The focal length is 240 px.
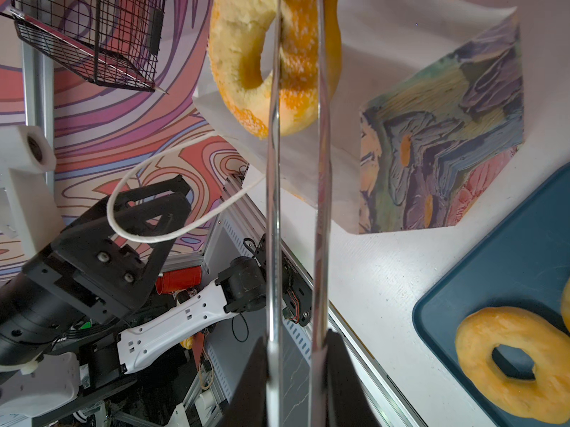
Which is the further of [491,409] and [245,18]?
[491,409]

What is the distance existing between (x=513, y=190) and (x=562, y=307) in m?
0.116

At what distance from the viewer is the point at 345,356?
0.079m

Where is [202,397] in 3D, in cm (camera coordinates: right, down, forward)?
(-26.1, 55.0, 77.8)

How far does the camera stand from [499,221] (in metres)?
0.269

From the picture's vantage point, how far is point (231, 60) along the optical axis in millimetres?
118

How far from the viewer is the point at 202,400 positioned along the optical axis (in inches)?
30.92

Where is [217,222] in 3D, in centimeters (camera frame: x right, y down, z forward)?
(-19.9, 2.5, 72.3)

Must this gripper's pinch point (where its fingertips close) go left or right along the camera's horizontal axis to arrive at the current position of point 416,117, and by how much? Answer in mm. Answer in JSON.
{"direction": "right", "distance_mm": 63}

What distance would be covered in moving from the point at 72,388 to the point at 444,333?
0.535 meters

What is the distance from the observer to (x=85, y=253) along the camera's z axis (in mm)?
165

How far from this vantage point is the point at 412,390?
34.4cm

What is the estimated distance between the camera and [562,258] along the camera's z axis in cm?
23.2

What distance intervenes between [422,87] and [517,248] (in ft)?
0.891

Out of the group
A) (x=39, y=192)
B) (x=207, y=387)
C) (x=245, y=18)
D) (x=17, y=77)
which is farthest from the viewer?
(x=207, y=387)

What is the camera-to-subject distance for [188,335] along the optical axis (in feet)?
1.388

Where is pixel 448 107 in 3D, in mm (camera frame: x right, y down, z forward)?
(83, -50, 117)

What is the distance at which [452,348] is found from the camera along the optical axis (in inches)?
11.95

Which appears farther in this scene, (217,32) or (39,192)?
(39,192)

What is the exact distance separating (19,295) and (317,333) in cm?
23.2

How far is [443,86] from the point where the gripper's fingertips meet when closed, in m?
0.120

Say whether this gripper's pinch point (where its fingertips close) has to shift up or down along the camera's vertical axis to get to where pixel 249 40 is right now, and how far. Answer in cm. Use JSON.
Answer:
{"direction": "up", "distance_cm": 12.8}

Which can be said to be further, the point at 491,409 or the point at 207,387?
the point at 207,387

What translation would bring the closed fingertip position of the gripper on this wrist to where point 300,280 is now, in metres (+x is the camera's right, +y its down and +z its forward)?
(0.027, 0.077, 0.390)

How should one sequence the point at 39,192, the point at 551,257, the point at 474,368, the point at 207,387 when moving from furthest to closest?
the point at 207,387 → the point at 474,368 → the point at 551,257 → the point at 39,192

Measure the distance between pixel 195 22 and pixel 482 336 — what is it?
61.4 centimetres

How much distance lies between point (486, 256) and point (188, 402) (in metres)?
0.998
